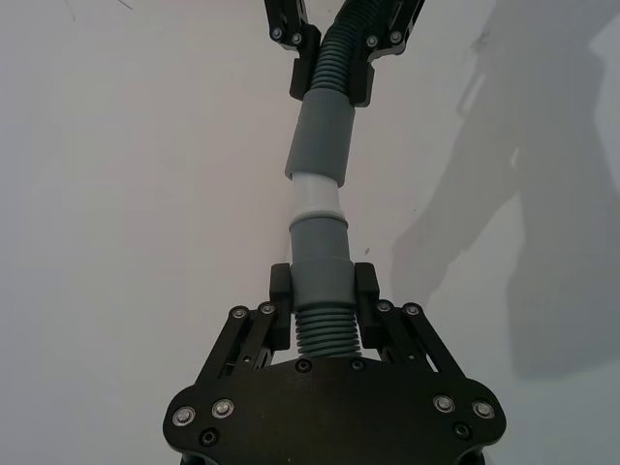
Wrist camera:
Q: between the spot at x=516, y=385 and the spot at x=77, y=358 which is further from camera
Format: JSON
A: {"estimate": "spot at x=77, y=358"}
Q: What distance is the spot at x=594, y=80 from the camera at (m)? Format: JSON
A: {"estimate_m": 0.214}
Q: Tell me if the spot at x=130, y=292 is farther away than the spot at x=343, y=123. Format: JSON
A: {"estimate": true}
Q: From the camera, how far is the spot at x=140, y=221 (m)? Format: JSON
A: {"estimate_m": 0.340}
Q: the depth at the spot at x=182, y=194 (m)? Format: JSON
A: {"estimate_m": 0.335}
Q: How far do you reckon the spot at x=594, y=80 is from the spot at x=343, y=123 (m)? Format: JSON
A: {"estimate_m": 0.162}
